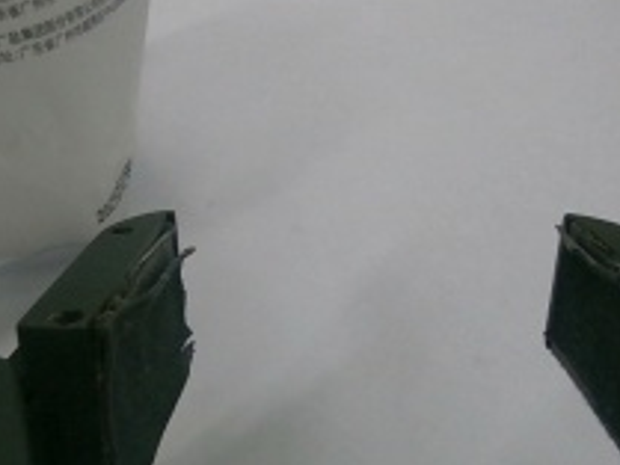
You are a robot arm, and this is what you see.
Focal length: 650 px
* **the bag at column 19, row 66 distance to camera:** 12.0 cm.
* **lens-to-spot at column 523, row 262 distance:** 17.5 cm.
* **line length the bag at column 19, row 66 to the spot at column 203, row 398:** 7.5 cm.
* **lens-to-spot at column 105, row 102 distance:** 14.1 cm.
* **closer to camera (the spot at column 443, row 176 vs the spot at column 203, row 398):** The spot at column 203, row 398.
